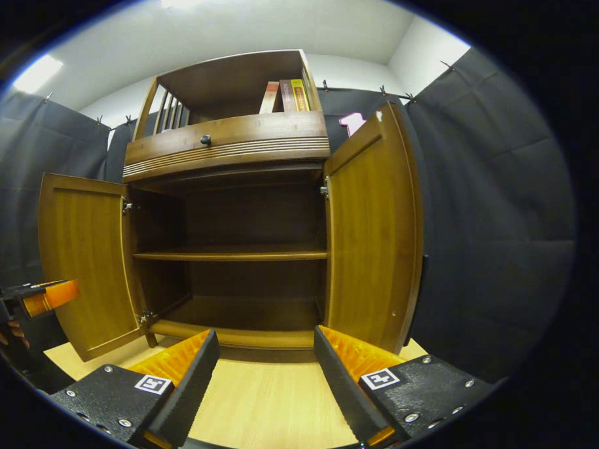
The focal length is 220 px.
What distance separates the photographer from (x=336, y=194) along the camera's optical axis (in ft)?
1.39

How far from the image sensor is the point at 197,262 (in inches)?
33.76

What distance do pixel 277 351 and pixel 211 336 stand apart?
608mm

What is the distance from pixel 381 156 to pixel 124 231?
65.3 centimetres

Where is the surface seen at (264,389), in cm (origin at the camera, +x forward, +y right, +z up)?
(37.6, -6.1, -47.7)

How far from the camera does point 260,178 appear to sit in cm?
60.1

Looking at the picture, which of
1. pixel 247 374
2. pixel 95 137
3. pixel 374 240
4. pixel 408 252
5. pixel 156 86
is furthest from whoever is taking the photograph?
pixel 95 137

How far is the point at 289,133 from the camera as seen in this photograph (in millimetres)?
474

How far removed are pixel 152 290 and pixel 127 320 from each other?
0.562 feet

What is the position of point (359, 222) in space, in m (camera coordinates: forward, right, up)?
(0.313, 0.093, 0.004)

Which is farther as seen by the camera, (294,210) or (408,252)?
(294,210)

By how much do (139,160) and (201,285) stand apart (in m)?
0.68

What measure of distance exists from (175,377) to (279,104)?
0.86m

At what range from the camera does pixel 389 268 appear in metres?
0.22

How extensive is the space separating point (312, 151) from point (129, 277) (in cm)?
65.2

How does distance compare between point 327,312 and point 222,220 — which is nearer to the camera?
point 327,312

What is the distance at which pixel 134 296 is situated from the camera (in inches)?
18.00

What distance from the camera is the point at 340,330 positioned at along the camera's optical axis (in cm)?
37.0

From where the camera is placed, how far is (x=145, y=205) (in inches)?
22.45

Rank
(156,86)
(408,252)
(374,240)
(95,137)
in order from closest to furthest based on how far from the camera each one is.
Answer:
(408,252)
(374,240)
(156,86)
(95,137)

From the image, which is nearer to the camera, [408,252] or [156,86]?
[408,252]

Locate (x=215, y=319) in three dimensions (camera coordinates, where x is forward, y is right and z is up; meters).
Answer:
(0.634, -0.287, -0.389)

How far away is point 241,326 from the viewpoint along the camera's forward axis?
0.60 meters
